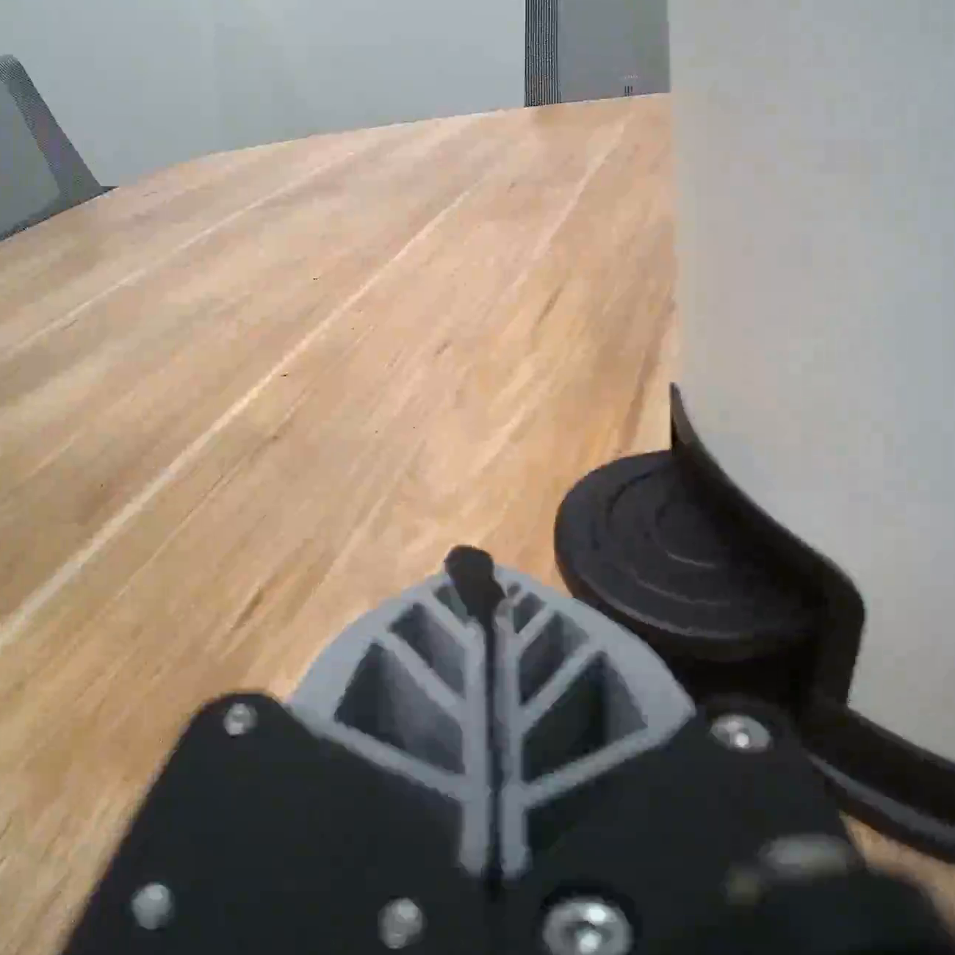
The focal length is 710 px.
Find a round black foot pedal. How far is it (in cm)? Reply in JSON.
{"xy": [648, 552], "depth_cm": 13.4}
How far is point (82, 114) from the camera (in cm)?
219.5
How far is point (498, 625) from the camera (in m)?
0.101
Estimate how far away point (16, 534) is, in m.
0.232
